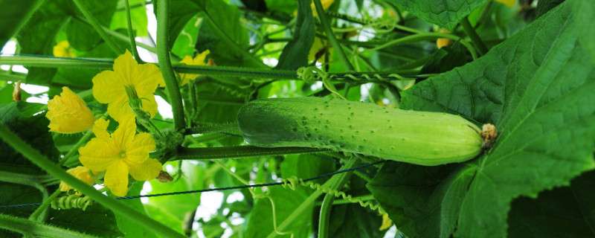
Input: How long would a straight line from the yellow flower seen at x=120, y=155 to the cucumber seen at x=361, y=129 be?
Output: Approximately 5.1 in
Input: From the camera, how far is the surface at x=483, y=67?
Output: Approximately 19.3 in
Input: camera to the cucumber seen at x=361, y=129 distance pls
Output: Approximately 18.1 in
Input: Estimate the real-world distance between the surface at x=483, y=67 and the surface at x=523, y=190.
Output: Approximately 4.8 in
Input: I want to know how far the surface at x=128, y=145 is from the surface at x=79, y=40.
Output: Approximately 9.8 in
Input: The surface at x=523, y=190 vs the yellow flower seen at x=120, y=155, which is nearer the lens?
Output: The surface at x=523, y=190
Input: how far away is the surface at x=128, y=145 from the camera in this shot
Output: Approximately 18.8 in
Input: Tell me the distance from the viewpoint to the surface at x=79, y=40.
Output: Approximately 27.6 in
